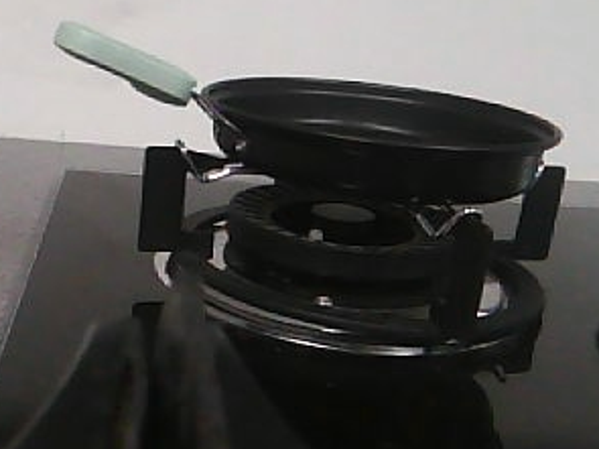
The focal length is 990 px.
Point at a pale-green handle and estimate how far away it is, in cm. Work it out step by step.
Location: (153, 78)
Endpoints: (57, 28), (191, 95)
Apparent span = sqrt((191 - 57)^2 + (95 - 28)^2) = 150 px
Physical span: about 6.2 cm
Distance from the camera = focal length * physical span / apparent span = 990 * 6.2 / 150 = 40.9 cm
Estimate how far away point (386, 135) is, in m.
0.53
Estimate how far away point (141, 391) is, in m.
0.11
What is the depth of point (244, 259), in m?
0.45
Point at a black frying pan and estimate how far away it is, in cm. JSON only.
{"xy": [374, 151], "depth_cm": 38.8}
